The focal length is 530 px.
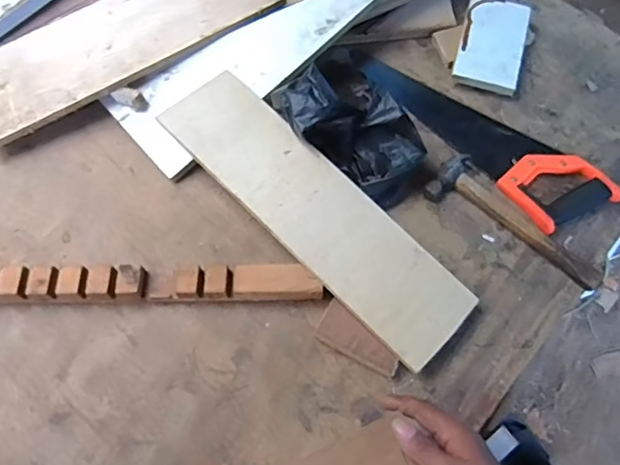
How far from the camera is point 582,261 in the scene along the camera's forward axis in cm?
65.8

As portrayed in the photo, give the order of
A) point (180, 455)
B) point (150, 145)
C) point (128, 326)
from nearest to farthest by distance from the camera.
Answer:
point (180, 455), point (128, 326), point (150, 145)

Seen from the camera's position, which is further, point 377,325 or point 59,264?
point 59,264

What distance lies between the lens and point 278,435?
23.97 inches

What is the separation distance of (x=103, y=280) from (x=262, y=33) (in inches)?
15.87

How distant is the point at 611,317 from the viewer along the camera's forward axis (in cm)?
144.1

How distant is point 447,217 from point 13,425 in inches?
22.92

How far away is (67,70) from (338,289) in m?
0.496

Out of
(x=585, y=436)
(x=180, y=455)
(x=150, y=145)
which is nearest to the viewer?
(x=180, y=455)

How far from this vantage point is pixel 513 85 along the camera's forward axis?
75.2cm

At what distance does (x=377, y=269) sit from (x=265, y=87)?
301mm

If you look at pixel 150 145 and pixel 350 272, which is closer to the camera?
pixel 350 272

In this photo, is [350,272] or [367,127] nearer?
[350,272]

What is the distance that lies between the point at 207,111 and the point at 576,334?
1.235 meters

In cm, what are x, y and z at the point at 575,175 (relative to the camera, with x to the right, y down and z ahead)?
(37.3, -8.0, 71.5)

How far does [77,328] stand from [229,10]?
1.596ft

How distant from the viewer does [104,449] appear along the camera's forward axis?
60.7cm

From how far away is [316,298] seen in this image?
64.8 centimetres

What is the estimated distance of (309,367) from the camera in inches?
24.96

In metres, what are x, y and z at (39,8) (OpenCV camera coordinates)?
(-0.413, -0.344, 0.835)

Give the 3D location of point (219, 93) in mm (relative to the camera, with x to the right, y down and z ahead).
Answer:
(-120, -186, 715)

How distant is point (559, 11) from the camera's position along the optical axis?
84.0 cm

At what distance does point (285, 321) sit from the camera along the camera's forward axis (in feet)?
2.159
